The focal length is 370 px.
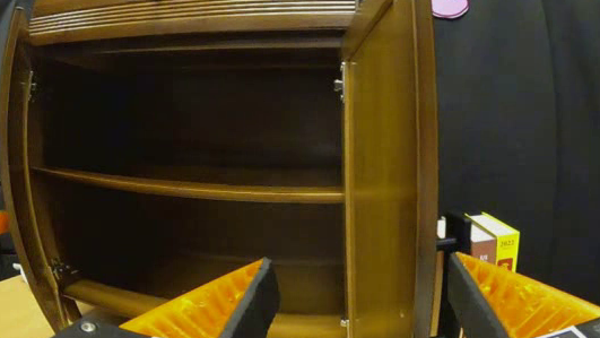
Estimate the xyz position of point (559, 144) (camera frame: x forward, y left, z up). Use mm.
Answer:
(937, -819, 47)

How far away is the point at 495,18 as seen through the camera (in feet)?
3.036

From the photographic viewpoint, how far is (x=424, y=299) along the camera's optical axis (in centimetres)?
18.0

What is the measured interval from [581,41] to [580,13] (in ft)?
0.353

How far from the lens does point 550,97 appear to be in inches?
36.38

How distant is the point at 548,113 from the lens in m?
0.930

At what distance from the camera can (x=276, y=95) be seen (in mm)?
847

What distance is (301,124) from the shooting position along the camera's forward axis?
849 mm

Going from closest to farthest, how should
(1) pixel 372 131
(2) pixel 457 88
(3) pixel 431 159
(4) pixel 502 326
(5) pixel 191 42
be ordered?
(4) pixel 502 326
(3) pixel 431 159
(1) pixel 372 131
(5) pixel 191 42
(2) pixel 457 88

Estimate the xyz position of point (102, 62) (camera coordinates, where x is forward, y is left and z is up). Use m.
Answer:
(0.606, 0.397, 0.207)

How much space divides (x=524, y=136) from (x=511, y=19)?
1.432ft

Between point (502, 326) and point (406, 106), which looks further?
point (406, 106)

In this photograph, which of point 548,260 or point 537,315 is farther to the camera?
point 548,260

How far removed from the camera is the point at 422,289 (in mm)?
179

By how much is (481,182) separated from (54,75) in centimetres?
113.4

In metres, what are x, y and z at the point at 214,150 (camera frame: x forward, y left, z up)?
(0.884, 0.214, 0.044)

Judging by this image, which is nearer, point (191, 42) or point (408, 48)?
point (408, 48)

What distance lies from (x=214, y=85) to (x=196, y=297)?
31.87 inches

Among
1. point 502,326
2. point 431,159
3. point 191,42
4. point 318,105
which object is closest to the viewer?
point 502,326

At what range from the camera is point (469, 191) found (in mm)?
994

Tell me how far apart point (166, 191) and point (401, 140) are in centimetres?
40.0

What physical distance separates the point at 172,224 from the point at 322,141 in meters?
0.484

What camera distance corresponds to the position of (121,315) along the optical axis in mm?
537
